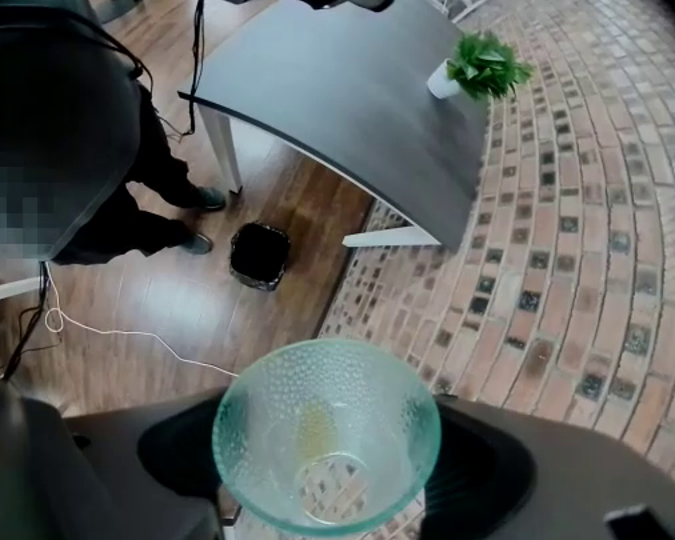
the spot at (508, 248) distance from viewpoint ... 17 inches
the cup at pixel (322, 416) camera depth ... 4 inches
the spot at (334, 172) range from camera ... 47 inches
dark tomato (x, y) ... Not found
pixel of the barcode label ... No barcode label in this image
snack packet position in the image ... Can't see any snack packet
